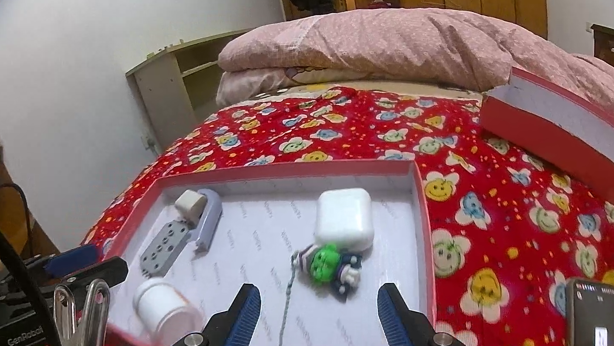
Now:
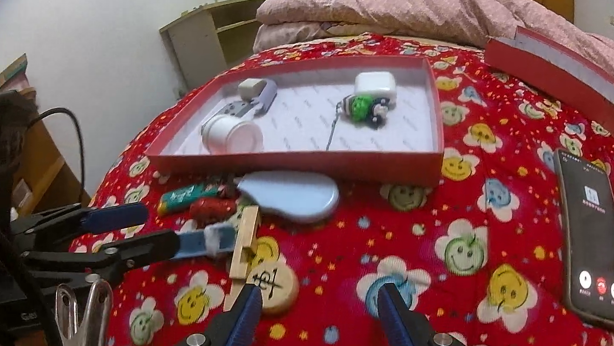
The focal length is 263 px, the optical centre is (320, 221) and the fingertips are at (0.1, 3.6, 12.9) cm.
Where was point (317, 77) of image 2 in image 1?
[270, 188]
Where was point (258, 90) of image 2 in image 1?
[198, 213]
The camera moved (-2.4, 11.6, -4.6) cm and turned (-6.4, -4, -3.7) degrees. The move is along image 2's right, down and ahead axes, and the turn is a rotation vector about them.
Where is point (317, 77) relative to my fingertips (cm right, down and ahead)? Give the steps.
Match in image 1: (270, 188)
Lens distortion: too large to triangulate
Depth ≈ 28.9 cm
Right of the camera ≈ -0.4 cm
Down from the camera ≈ -17.8 cm
Offset = (right, down, depth) - fingertips = (-0.4, -17.8, 28.9) - (0.1, 3.6, 12.9) = (-0.5, -21.4, 16.0) cm
Between the fingers? no
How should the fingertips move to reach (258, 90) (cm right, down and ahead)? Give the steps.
Match in image 1: (198, 213)
Lens distortion: too large to triangulate
Depth ≈ 28.2 cm
Right of the camera ≈ -7.4 cm
Down from the camera ≈ -15.8 cm
Offset = (right, down, depth) - fingertips = (-7.4, -15.8, 28.2) - (0.1, 3.6, 12.9) = (-7.5, -19.4, 15.3) cm
Between the fingers? no
